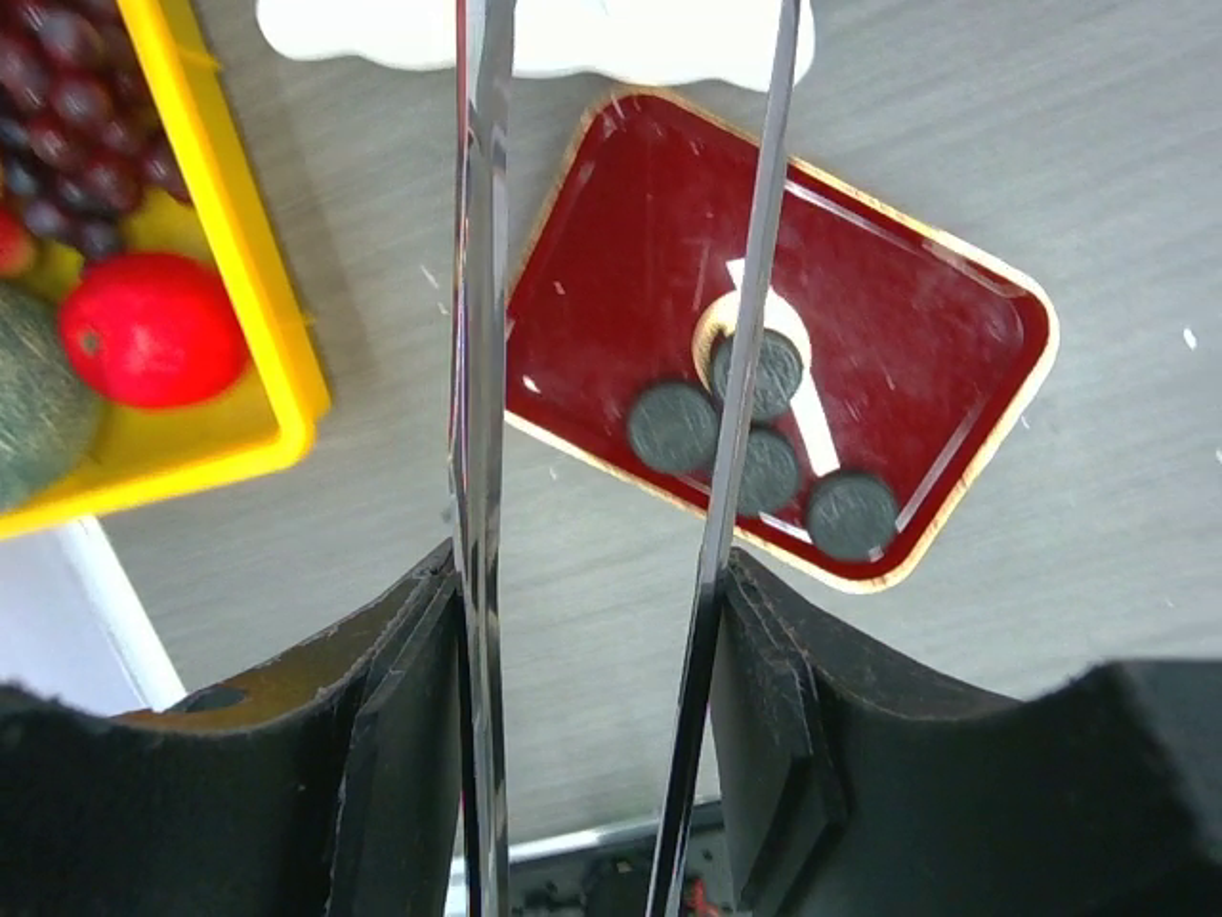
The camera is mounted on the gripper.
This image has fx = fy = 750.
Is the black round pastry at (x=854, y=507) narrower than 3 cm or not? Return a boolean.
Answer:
false
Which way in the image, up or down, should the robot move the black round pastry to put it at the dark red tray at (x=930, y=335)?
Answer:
up
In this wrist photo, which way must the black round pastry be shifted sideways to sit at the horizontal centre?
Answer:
left
